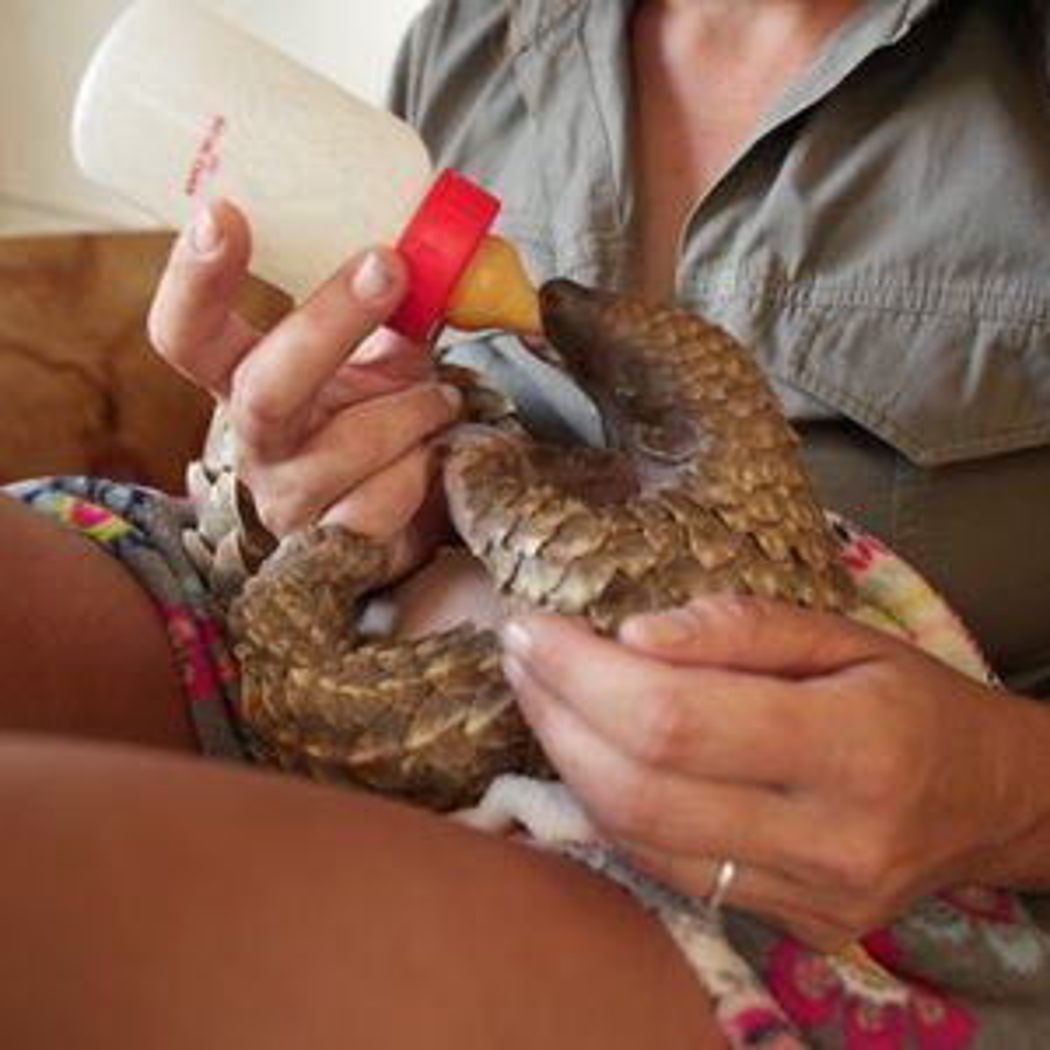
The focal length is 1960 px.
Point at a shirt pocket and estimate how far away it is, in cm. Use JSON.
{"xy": [964, 372], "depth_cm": 70.0}
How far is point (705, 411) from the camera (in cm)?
60.4
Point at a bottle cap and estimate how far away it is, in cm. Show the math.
Pixel: (439, 250)
Edge pixels: (411, 337), (467, 180)
Span in the image = sqrt((467 - 411)^2 + (337 - 180)^2) = 167 px
Physical span: about 5.1 cm
Distance from the camera = focal length * physical span / span in the image = 1960 * 5.1 / 167 = 59.9 cm
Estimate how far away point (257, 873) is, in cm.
45.0
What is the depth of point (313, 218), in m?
0.609
